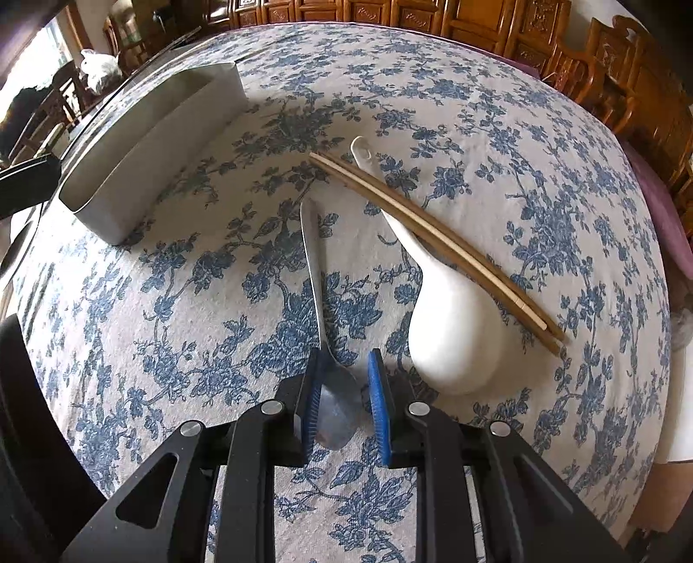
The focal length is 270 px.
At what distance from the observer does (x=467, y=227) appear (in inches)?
6.19

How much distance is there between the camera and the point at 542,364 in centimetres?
12.4

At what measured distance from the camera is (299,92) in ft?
0.73

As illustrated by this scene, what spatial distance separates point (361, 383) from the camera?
126 millimetres

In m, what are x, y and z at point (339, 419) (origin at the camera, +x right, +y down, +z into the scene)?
(-0.002, 0.058, 0.112)

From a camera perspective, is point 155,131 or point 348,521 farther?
point 155,131

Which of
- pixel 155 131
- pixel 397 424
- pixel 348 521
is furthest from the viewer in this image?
pixel 155 131

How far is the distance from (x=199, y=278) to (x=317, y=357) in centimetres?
9.4

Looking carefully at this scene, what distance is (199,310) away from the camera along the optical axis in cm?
14.1

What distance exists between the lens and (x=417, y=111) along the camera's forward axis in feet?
0.68

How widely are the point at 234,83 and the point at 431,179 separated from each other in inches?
8.18

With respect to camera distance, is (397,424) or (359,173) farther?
(359,173)

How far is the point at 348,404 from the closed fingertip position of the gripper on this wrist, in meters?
0.02

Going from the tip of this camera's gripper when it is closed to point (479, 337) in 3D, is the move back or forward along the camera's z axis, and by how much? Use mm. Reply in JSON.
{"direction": "back", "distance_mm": 21}

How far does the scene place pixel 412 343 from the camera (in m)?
0.12

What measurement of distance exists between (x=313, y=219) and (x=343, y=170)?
41mm

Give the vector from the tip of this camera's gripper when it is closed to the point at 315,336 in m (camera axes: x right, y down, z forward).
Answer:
(-0.016, -0.014, 0.006)

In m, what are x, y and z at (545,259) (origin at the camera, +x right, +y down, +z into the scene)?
(0.142, -0.023, 0.148)

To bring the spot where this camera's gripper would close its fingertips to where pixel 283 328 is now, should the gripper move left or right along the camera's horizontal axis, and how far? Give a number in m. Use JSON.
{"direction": "left", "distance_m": 0.033}

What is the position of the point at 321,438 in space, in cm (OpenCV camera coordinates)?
(-1.1, 6.7, 10.9)

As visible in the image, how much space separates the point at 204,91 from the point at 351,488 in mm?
304

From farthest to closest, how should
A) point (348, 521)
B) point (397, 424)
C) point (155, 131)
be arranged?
point (155, 131) > point (348, 521) > point (397, 424)

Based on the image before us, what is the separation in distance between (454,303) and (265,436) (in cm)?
9.4

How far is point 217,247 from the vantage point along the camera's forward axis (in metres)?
0.16

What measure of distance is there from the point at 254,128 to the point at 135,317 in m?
0.19

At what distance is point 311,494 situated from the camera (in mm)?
105

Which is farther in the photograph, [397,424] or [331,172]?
[331,172]
